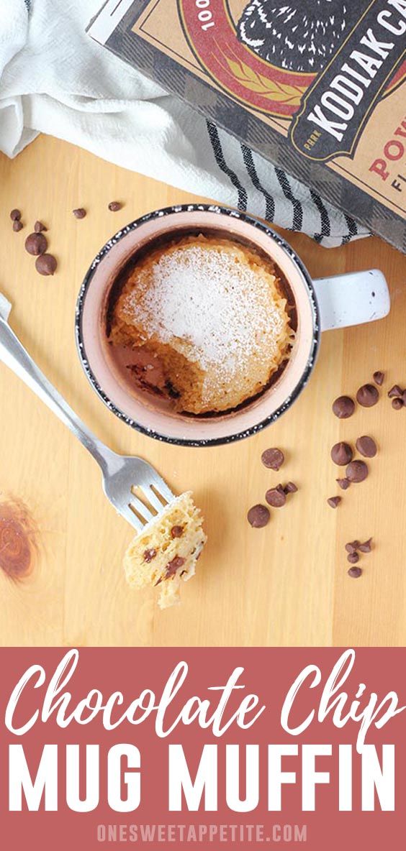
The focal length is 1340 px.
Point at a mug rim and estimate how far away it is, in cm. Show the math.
Pixel: (220, 212)
Opposite edges: (155, 210), (240, 438)
Span in the image = sqrt((240 - 155)^2 + (438 - 210)^2) = 243 px
True span ≈ 9.2 cm
Distance from the camera = focal length * true span / span in the image = 1340 * 9.2 / 243 = 50.7 cm
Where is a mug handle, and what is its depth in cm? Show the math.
Pixel: (352, 299)
Opposite edges: (319, 305), (388, 290)
Span in the image = sqrt((388 - 319)^2 + (305 - 290)^2) = 71 px
True span ≈ 2.6 cm
Distance from the camera = focal length * true span / span in the image = 1340 * 2.6 / 71 = 49.1 cm
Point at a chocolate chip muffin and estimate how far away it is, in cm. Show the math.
Pixel: (202, 323)
Opposite edges: (132, 269), (271, 376)
Span in the image = sqrt((271 - 132)^2 + (376 - 269)^2) = 175 px
True span ≈ 6.9 cm
Distance from the camera = focal length * true span / span in the image = 1340 * 6.9 / 175 = 52.8 cm
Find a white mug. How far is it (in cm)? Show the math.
Pixel: (301, 360)
Opposite edges: (78, 347), (388, 294)
Span in the image = sqrt((388 - 78)^2 + (347 - 294)^2) = 314 px
True span ≈ 11.9 cm
Distance from the camera = focal length * true span / span in the image = 1340 * 11.9 / 314 = 50.8 cm
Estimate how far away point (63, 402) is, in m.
0.557
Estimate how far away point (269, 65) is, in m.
0.493
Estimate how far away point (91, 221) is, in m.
0.557
